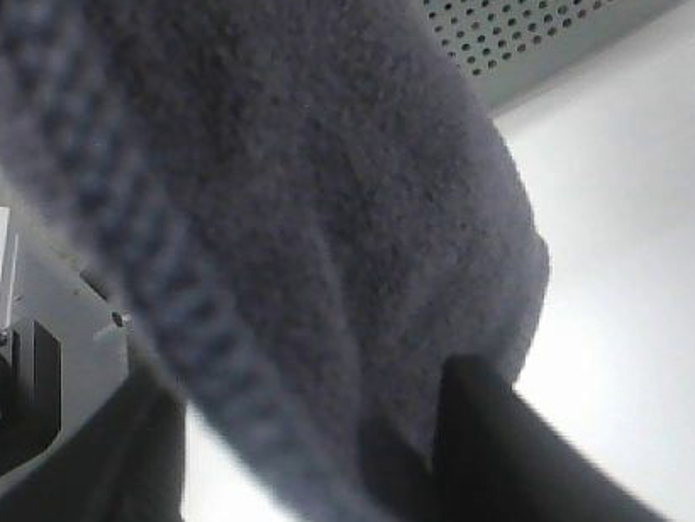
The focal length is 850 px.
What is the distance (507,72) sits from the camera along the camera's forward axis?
469mm

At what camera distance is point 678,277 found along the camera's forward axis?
37.6 cm

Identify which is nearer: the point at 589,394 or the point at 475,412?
the point at 475,412

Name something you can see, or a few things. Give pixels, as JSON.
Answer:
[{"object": "cloth", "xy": [278, 160]}]

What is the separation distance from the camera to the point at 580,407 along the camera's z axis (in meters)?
0.361

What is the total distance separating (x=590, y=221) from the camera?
41.0 centimetres

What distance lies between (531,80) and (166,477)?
412 mm

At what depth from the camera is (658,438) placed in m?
0.341

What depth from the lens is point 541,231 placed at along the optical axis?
0.418 metres

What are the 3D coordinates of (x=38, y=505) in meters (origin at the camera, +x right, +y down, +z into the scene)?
(-0.028, 0.022, 0.078)

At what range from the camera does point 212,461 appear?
1.388ft

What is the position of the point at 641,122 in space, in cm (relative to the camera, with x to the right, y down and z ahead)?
(14.8, -7.0, 43.2)

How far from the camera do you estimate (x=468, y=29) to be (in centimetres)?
44.6

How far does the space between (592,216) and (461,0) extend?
12.9 centimetres

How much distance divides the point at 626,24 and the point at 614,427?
0.754 ft

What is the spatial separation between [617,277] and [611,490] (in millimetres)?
317

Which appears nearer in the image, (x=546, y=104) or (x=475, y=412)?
(x=475, y=412)
